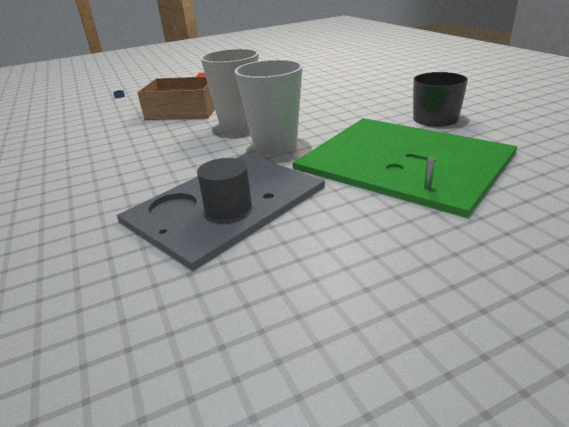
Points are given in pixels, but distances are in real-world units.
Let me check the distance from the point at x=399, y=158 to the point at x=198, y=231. About 25.6 cm
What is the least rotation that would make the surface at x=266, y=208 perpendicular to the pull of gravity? About 0°
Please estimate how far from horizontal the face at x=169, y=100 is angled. About 90°
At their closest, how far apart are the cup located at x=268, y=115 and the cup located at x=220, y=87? About 2.1 cm
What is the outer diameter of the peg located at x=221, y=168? About 4.9 cm
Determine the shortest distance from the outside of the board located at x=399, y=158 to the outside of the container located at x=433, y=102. About 3.3 cm
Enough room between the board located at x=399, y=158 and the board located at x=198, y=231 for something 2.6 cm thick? Nope
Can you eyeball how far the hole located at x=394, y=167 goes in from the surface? About 0.4 cm
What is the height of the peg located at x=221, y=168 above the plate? About 4.4 cm
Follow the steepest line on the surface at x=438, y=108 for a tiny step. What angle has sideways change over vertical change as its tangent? About 5°
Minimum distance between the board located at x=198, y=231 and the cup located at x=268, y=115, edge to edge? About 2.2 cm
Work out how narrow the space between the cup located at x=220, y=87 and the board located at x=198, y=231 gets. About 9.7 cm
